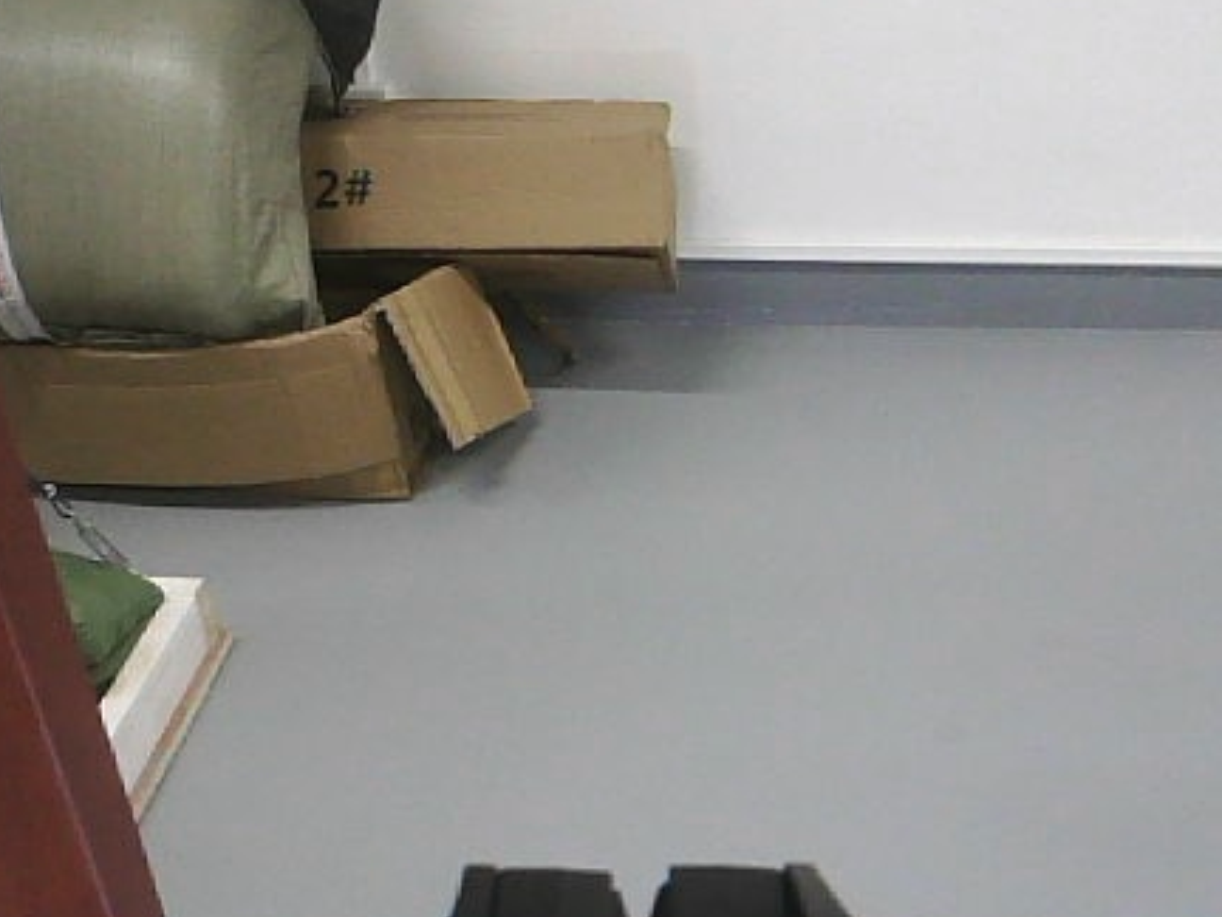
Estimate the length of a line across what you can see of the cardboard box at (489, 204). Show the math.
Physical span ≈ 27.8 cm
Edges: (489, 100), (489, 284)
Span in the image = 284 - 100 = 184 px
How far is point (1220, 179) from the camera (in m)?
2.119
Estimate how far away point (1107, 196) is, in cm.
215.0
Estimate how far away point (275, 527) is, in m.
1.854
